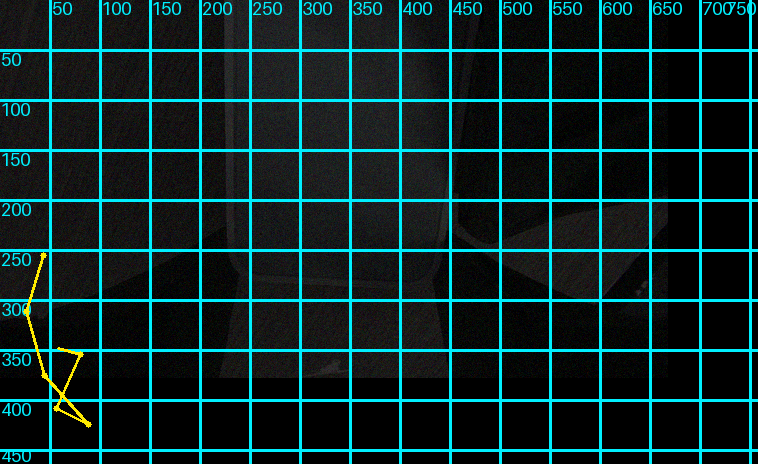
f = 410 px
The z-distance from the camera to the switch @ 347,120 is 11.8 cm.
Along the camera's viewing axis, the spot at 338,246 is 12.9 cm out.
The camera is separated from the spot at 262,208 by 12.6 cm.
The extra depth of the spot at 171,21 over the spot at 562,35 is 5.4 cm.
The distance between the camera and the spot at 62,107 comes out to 14.1 cm.
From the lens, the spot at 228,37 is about 11.2 cm away.
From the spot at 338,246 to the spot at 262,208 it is 2.7 cm.
